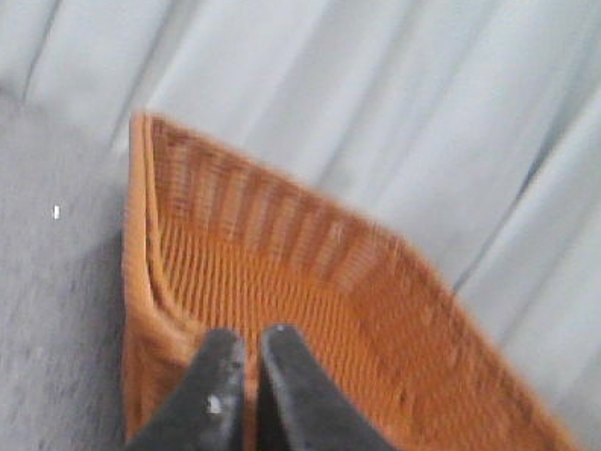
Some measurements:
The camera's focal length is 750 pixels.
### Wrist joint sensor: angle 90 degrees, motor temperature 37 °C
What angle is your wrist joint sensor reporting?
My wrist joint sensor is reporting an angle of 90 degrees.

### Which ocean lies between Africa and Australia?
The Indian Ocean lies between Africa and Australia.

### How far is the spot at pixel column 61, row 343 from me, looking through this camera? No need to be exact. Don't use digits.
thirty-three centimetres

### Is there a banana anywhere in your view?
No, there isn't.

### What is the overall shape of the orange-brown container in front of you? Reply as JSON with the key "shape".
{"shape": "rectangular"}

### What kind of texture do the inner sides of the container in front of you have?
A woven, ribbed texture

